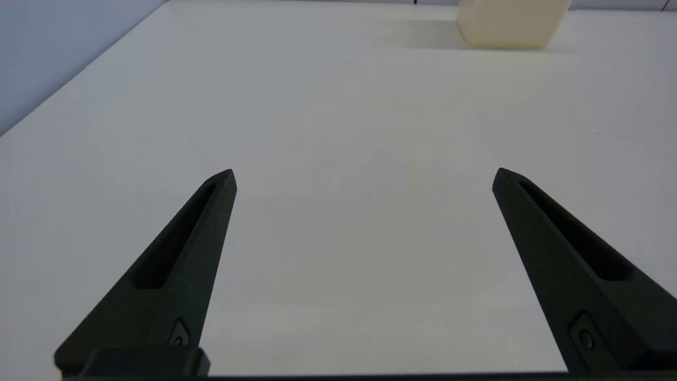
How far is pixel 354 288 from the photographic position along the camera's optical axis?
198 mm

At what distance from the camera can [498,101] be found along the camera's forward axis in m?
0.35

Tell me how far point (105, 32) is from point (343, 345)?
473mm

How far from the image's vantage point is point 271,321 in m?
0.18

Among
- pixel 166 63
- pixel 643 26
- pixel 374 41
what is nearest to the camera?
pixel 166 63

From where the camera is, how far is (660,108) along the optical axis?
0.35 m

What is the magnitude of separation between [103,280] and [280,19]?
17.70 inches

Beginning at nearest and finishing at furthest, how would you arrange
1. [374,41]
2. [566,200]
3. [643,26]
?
1. [566,200]
2. [374,41]
3. [643,26]

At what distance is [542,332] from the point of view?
18.0cm

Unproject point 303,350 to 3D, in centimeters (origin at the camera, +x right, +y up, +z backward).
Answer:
(-2.0, -7.9, -17.2)

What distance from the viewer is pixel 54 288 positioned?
0.19 metres

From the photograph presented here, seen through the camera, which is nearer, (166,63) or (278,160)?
(278,160)

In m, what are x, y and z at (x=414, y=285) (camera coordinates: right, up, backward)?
(0.042, -0.053, -0.199)

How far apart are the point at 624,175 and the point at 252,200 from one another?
0.29m

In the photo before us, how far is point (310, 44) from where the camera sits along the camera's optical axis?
0.45 meters

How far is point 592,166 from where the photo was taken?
0.918ft

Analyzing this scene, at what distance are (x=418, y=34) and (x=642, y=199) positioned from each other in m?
0.34

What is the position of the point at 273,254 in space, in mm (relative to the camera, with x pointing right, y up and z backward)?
(-44, -37, -214)

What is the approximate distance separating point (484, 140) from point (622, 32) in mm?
399

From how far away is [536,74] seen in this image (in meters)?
0.40

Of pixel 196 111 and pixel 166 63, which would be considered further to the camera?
pixel 166 63

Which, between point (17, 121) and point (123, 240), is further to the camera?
point (17, 121)

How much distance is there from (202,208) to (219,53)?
388mm
